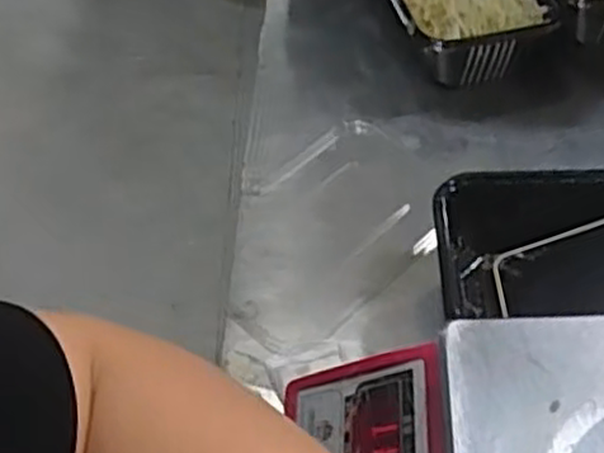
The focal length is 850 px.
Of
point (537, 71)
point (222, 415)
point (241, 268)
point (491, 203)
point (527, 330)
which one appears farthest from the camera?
point (537, 71)

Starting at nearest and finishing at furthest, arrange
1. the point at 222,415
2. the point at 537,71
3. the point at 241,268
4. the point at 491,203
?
1. the point at 222,415
2. the point at 491,203
3. the point at 241,268
4. the point at 537,71

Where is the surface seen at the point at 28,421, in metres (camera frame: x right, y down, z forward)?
(-0.093, 0.067, 0.310)

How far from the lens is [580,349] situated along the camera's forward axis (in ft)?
1.298

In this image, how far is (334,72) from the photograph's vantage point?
2.263 ft

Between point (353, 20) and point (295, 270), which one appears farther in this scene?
point (353, 20)

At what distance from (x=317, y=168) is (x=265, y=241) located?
69 millimetres

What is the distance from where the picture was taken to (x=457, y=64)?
0.614m

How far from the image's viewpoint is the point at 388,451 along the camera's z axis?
0.424 metres

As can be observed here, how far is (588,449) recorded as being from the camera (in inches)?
14.52

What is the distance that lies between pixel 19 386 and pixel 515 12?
1.509 ft

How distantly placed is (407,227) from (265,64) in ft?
0.667

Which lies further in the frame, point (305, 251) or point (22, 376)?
point (305, 251)

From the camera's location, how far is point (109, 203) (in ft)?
6.242

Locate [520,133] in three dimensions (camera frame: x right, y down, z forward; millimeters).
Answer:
(165, -70, 624)

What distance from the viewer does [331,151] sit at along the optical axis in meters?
0.620

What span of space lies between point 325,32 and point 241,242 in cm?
21.7

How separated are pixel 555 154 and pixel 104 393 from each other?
16.04 inches

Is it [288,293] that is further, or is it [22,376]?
[288,293]

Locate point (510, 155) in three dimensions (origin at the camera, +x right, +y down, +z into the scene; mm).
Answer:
(154, -53, 611)

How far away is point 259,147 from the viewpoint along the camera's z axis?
0.645 m

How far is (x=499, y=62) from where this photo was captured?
0.634 m

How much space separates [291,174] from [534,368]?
0.272 meters
